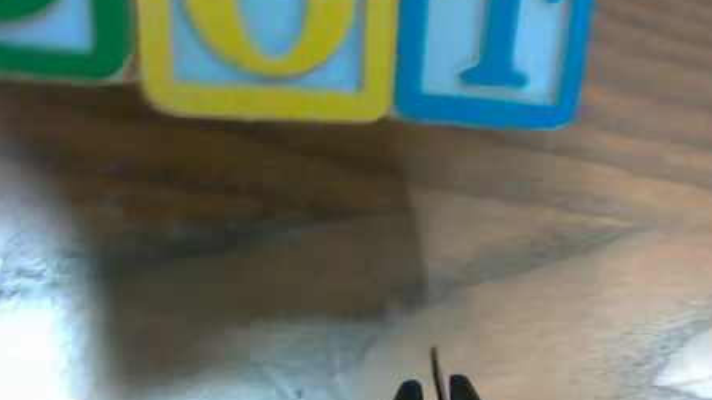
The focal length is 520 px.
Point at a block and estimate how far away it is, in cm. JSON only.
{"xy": [266, 37], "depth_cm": 6.2}
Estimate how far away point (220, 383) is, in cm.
10.3
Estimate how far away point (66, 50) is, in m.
0.055
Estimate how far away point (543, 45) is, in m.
0.075
